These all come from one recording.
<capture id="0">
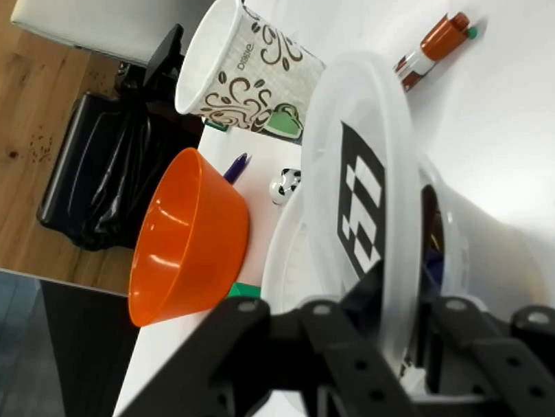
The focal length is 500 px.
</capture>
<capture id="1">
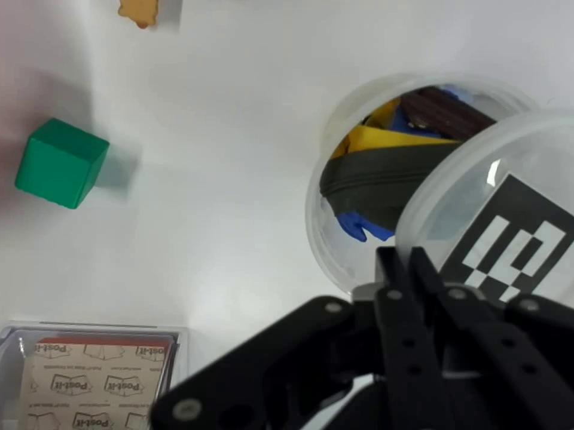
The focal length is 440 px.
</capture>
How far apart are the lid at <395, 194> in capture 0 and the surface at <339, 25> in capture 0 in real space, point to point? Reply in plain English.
Between the lid at <395, 194> in capture 0 and the surface at <339, 25> in capture 0, the distance is 34.3 cm.
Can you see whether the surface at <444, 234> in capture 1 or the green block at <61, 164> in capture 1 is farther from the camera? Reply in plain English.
Between the green block at <61, 164> in capture 1 and the surface at <444, 234> in capture 1, the one that lies farther from the camera is the green block at <61, 164> in capture 1.
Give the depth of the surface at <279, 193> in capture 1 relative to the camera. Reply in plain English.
The distance from the camera to the surface at <279, 193> in capture 1 is 26.5 cm.
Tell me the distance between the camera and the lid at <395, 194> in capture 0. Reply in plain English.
From the lens, the lid at <395, 194> in capture 0 is about 14.6 cm away.
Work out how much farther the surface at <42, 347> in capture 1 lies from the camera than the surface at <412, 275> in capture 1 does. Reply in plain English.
Depth-wise, the surface at <42, 347> in capture 1 exceeds the surface at <412, 275> in capture 1 by 14.5 cm.
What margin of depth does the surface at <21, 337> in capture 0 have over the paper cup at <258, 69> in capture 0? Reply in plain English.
From the camera, the surface at <21, 337> in capture 0 is more distant than the paper cup at <258, 69> in capture 0 by 444.3 cm.
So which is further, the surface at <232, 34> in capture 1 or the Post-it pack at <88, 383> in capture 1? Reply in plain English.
Between the surface at <232, 34> in capture 1 and the Post-it pack at <88, 383> in capture 1, the one lying at greater depth is the Post-it pack at <88, 383> in capture 1.
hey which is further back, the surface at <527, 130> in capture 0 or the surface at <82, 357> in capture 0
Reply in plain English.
Depth comparison of the surface at <527, 130> in capture 0 and the surface at <82, 357> in capture 0: the farther is the surface at <82, 357> in capture 0.
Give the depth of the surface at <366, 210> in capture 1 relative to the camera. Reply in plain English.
The distance between the lens and the surface at <366, 210> in capture 1 is 19.2 cm.
